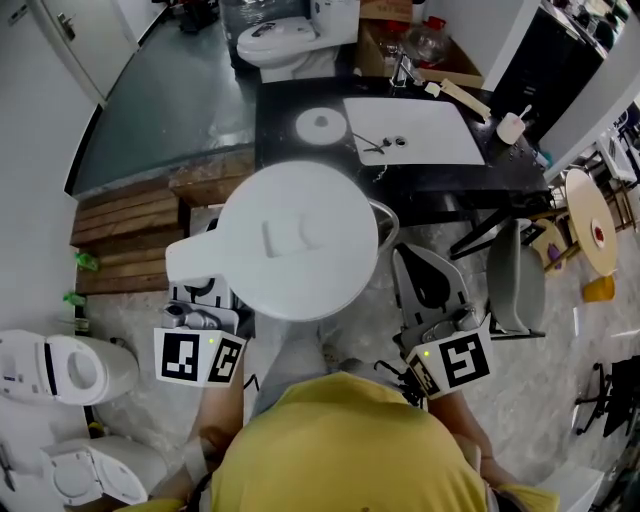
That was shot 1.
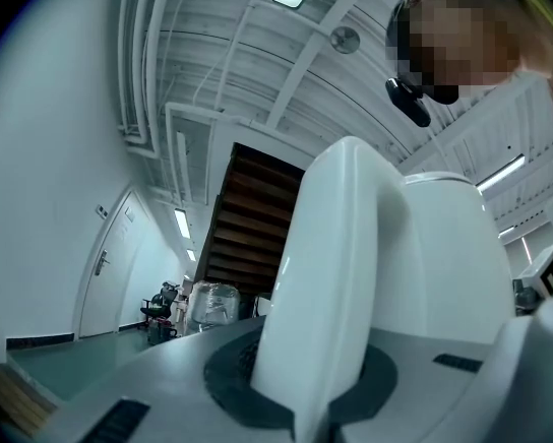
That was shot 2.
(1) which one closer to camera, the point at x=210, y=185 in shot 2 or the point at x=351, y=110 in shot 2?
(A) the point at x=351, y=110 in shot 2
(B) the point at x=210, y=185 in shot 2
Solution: (A) the point at x=351, y=110 in shot 2
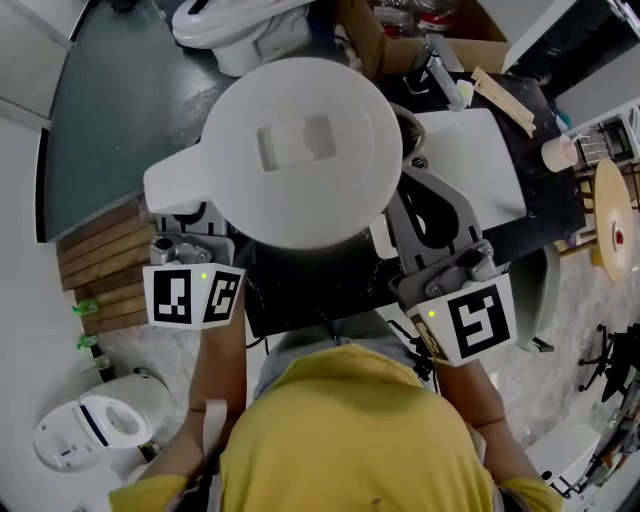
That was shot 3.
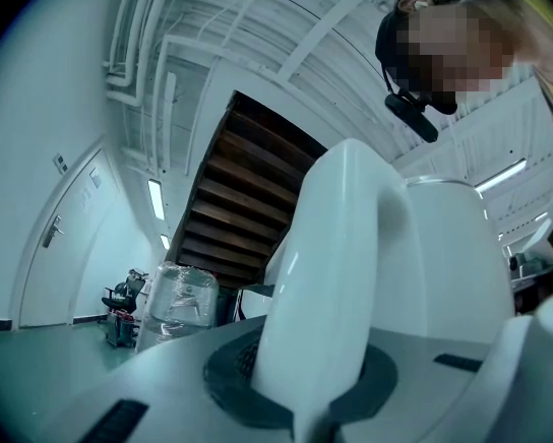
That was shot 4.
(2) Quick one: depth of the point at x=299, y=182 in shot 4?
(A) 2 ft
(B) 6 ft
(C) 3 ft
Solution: (B) 6 ft
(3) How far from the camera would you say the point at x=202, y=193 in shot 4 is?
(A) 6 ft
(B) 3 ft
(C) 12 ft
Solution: (A) 6 ft
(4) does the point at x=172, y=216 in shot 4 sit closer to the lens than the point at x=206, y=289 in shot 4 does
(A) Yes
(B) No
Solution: (B) No
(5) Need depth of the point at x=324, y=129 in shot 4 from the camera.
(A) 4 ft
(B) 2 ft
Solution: (A) 4 ft
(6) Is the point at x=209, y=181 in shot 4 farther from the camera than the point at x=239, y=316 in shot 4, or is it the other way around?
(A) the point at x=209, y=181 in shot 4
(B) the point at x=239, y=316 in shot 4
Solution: (A) the point at x=209, y=181 in shot 4
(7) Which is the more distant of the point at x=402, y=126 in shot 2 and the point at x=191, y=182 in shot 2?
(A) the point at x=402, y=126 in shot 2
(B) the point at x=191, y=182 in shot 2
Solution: (B) the point at x=191, y=182 in shot 2
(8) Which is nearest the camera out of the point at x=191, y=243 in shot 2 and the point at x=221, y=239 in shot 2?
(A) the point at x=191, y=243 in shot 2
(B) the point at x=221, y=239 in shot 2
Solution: (B) the point at x=221, y=239 in shot 2
